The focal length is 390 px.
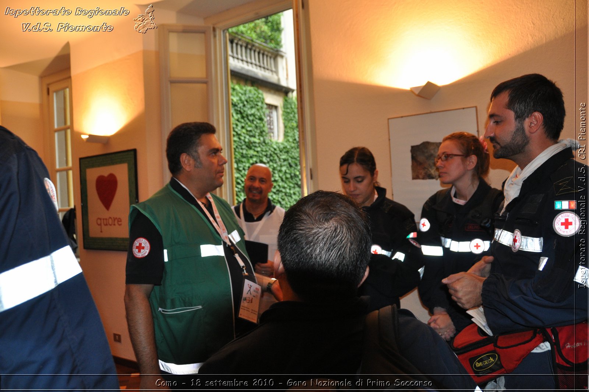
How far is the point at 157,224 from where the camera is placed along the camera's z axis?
1.74m

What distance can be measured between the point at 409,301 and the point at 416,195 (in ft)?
2.77

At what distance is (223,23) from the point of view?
170 inches

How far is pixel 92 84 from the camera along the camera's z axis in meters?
4.70

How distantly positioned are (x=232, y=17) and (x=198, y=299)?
136 inches

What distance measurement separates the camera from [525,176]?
157cm

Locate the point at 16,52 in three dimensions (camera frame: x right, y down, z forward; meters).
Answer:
(-3.03, -1.57, 4.27)

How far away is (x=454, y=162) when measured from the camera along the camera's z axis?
224 cm

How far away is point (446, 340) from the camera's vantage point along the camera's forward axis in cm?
196

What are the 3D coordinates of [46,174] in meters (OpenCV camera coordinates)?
(-0.61, -0.05, 0.96)

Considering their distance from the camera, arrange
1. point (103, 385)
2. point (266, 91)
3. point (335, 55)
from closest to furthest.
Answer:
point (103, 385) → point (335, 55) → point (266, 91)

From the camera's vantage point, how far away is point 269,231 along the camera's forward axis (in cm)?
350

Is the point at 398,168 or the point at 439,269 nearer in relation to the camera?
the point at 439,269

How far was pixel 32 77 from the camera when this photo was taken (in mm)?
5293

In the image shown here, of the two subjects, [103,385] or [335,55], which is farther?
[335,55]

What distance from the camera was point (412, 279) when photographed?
221 cm

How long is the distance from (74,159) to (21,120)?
1216mm

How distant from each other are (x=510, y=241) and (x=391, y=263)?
0.75 m

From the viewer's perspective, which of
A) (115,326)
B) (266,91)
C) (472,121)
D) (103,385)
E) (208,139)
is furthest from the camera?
(266,91)

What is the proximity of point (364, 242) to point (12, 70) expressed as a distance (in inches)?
223

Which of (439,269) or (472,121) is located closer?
(439,269)

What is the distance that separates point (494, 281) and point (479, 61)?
78.3 inches

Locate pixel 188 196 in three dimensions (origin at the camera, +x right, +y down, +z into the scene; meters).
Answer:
(-0.54, 0.00, 1.98)
